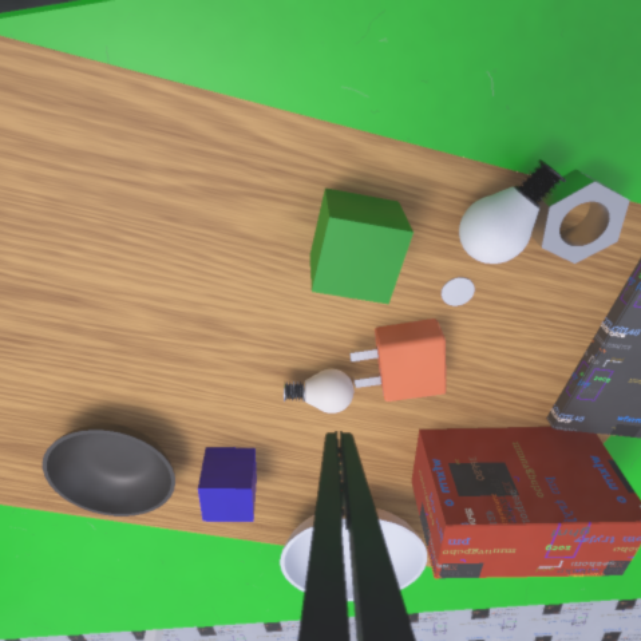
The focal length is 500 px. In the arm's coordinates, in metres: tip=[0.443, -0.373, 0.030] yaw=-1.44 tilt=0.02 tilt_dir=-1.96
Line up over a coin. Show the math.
Coin: pixel (458, 291)
Spot straight below the gripper: (321, 266)
Gap right in the picture ≈ 0.084 m
Gap up in the picture ≈ -0.037 m
Picture right, in the arm's axes = (cos(yaw), sin(yaw)) = (cos(-1.44), sin(-1.44)) = (0.130, -0.991)
Picture up, in the arm's axes = (-sin(yaw), cos(yaw)) = (0.991, 0.130)
Move = gap right × picture right + gap up × picture up = 0.084 × (0.130, -0.991) + (-0.037) × (0.991, 0.130) = (-0.026, -0.088) m
Goal = tip + move = (0.443, -0.373) + (-0.026, -0.088) = (0.417, -0.461) m
Distance to move = √((-0.026)² + (-0.088)²) = 0.092 m
Lined up already (within 0.02 m)? 0.092 ≥ 0.02, so no
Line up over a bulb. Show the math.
Bulb: pixel (506, 217)
Spot straight below the gripper: (321, 266)
Gap right in the picture ≈ 0.089 m
Gap up in the picture ≈ 0.020 m
Picture right, in the arm's axes = (cos(yaw), sin(yaw)) = (cos(-1.44), sin(-1.44)) = (0.130, -0.991)
Picture up, in the arm's axes = (-sin(yaw), cos(yaw)) = (0.991, 0.130)
Move = gap right × picture right + gap up × picture up = 0.089 × (0.130, -0.991) + 0.020 × (0.991, 0.130) = (0.031, -0.086) m
Goal = tip + move = (0.443, -0.373) + (0.031, -0.086) = (0.474, -0.459) m
Distance to move = √(0.031² + (-0.086)²) = 0.091 m
Lined up already (within 0.02 m)? 0.091 ≥ 0.02, so no
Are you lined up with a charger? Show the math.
Charger: pixel (406, 360)
Spot straight below the gripper: (321, 266)
Gap right in the picture ≈ 0.052 m
Gap up in the picture ≈ -0.072 m
Picture right, in the arm's axes = (cos(yaw), sin(yaw)) = (cos(-1.44), sin(-1.44)) = (0.130, -0.991)
Picture up, in the arm's axes = (-sin(yaw), cos(yaw)) = (0.991, 0.130)
Move = gap right × picture right + gap up × picture up = 0.052 × (0.130, -0.991) + (-0.072) × (0.991, 0.130) = (-0.065, -0.061) m
Goal = tip + move = (0.443, -0.373) + (-0.065, -0.061) = (0.378, -0.434) m
Distance to move = √((-0.065)² + (-0.061)²) = 0.089 m
Lined up (within 0.02 m)? 0.089 ≥ 0.02, so no
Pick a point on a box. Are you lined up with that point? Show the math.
Box: pixel (525, 503)
Spot straight below the gripper: (321, 266)
Gap right in the picture ≈ 0.127 m
Gap up in the picture ≈ -0.153 m
Picture right, in the arm's axes = (cos(yaw), sin(yaw)) = (cos(-1.44), sin(-1.44)) = (0.130, -0.991)
Picture up, in the arm's axes = (-sin(yaw), cos(yaw)) = (0.991, 0.130)
Move = gap right × picture right + gap up × picture up = 0.127 × (0.130, -0.991) + (-0.153) × (0.991, 0.130) = (-0.135, -0.146) m
Goal = tip + move = (0.443, -0.373) + (-0.135, -0.146) = (0.308, -0.519) m
Distance to move = √((-0.135)² + (-0.146)²) = 0.199 m
Lined up (within 0.02 m)? 0.199 ≥ 0.02, so no
